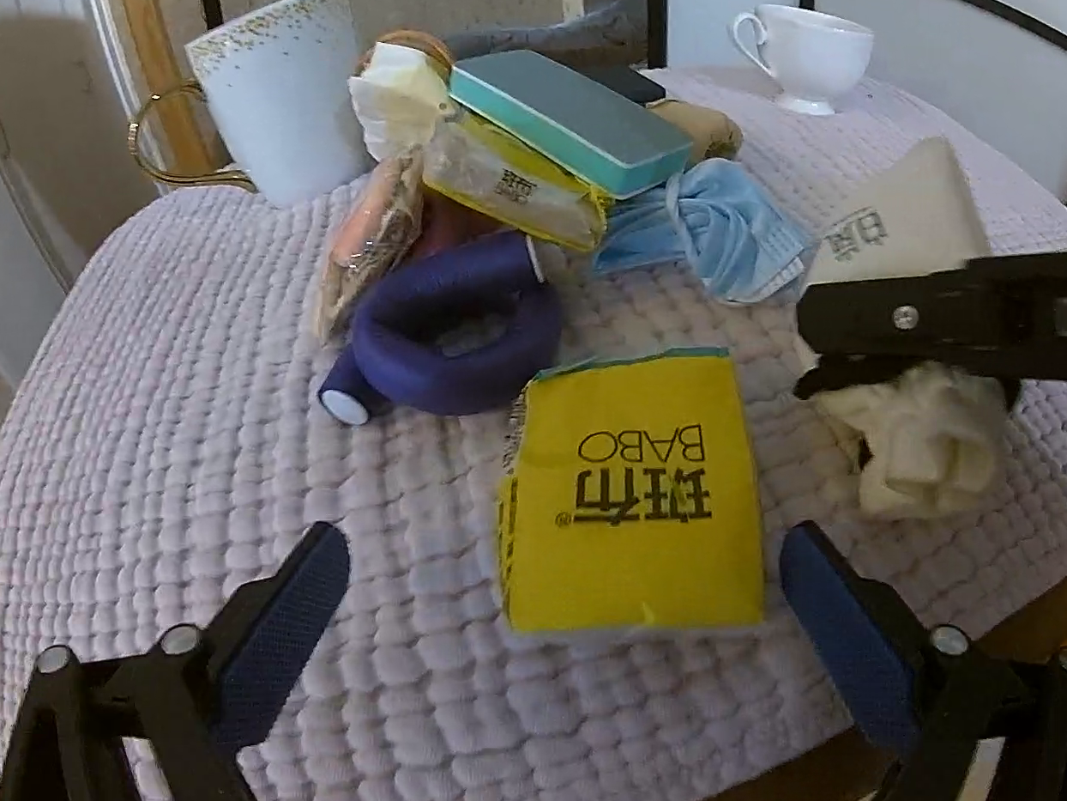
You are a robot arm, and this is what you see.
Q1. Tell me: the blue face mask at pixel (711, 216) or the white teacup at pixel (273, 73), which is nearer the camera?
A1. blue face mask

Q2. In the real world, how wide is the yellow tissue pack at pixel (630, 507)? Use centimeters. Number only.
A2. 5.7

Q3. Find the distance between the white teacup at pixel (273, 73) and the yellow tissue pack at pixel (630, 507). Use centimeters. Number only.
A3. 23.6

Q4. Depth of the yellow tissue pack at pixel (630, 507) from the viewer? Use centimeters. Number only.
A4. 10.9

